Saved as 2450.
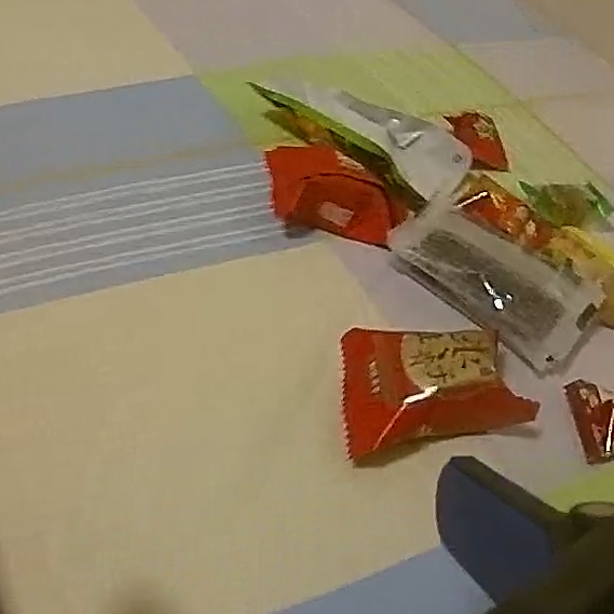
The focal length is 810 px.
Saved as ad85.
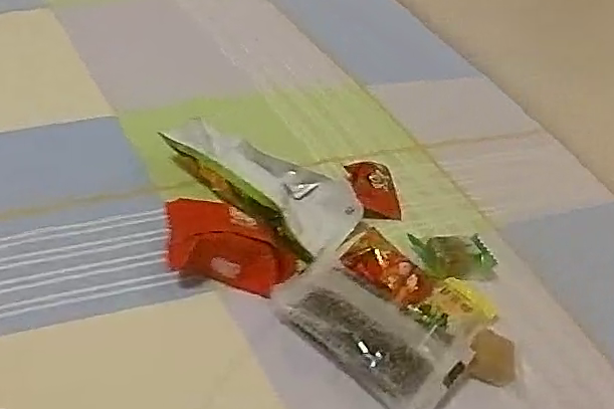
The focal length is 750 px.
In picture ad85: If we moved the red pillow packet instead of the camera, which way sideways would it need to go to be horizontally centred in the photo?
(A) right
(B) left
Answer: A
